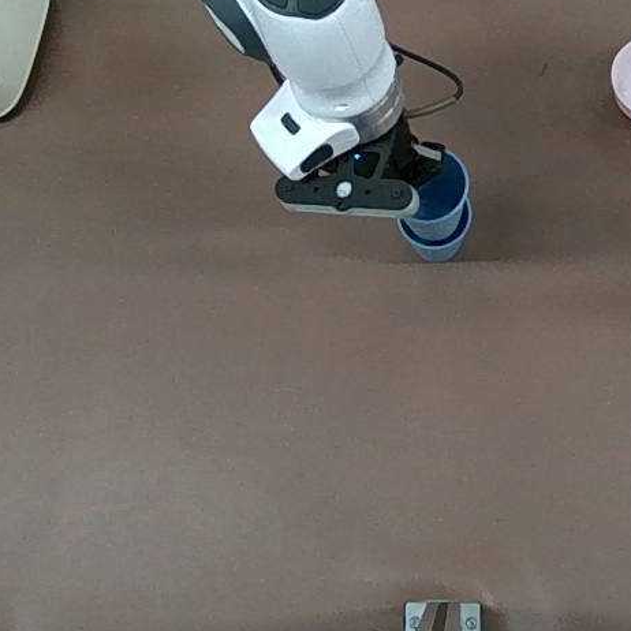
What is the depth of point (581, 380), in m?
1.052
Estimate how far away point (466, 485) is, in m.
1.016
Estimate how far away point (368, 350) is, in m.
1.074
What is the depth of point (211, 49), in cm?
122.2
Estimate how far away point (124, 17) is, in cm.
124.3
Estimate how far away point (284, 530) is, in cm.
100.3
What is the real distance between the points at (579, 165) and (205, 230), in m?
0.479
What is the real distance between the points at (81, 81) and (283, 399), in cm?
51.7
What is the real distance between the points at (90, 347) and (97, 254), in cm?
11.6
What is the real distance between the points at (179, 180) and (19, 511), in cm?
42.2
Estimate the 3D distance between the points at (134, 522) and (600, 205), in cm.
65.9
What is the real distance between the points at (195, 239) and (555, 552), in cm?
56.3
